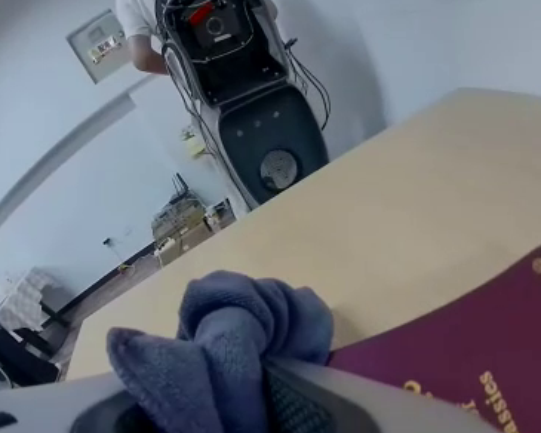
pixel <36, 315> or pixel <138, 359> nearer to camera
pixel <138, 359>
Please determine how far apart pixel <175, 206> and pixel <104, 110> are.
43.7 inches
What's the 3D distance pixel <36, 315> to pixel <138, 359>?
100.4 inches
Please tell me the depth of pixel <104, 110> as seen from the camera.
62.4 inches
I'm checking: pixel <414, 91> further than 10 inches from the camera? Yes or no?
yes
How far is pixel <255, 390> from where the picture was taken?
3.0 inches
What distance is there between pixel <390, 116> and pixel <414, 91>?
5.5 inches
what is distance of pixel <390, 116> to the camera
29.9 inches
